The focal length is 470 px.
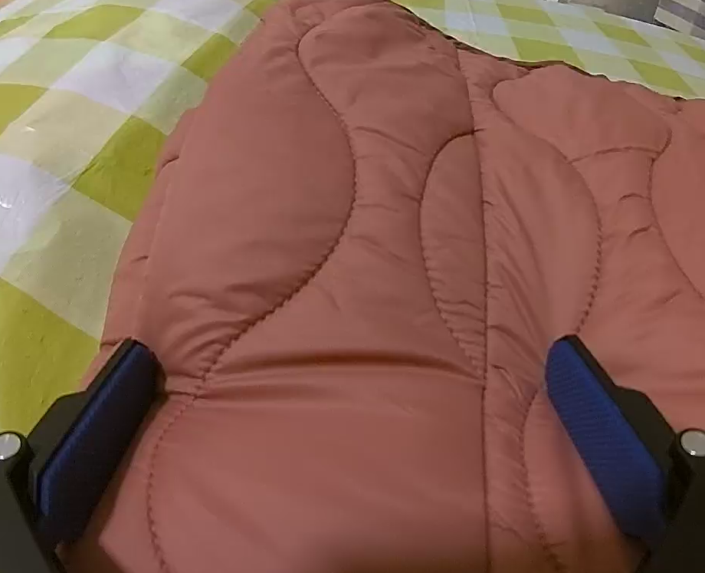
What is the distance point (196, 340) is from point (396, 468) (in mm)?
55

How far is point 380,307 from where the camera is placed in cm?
11.2

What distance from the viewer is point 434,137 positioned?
5.65 inches

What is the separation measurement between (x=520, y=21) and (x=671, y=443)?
1.408 feet

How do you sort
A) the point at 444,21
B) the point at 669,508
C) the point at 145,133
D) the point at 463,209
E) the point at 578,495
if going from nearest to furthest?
the point at 669,508
the point at 578,495
the point at 463,209
the point at 145,133
the point at 444,21

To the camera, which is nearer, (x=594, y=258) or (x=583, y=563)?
(x=583, y=563)

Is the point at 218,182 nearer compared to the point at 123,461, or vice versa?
the point at 123,461

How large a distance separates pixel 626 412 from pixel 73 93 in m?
0.257

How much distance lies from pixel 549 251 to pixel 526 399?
0.145 feet

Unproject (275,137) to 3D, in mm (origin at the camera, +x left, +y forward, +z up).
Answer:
(24, 137, 45)

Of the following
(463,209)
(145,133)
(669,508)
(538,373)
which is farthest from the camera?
(145,133)

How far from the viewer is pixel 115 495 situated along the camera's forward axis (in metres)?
0.083

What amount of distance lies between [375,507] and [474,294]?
0.193 feet

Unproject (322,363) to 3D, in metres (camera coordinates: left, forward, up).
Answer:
(0.007, 0.106, -0.017)

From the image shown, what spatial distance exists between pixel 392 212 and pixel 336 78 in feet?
0.190

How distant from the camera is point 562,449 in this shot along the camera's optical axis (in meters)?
0.094

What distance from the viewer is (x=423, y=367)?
0.347 ft

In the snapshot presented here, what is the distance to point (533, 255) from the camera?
126 mm

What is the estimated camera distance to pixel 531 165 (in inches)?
5.48

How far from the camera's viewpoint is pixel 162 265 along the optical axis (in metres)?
0.119

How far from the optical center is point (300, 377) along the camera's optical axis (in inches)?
4.08

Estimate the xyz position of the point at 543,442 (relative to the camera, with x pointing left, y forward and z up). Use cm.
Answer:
(-4.2, 9.7, -3.6)

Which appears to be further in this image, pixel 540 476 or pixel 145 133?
pixel 145 133
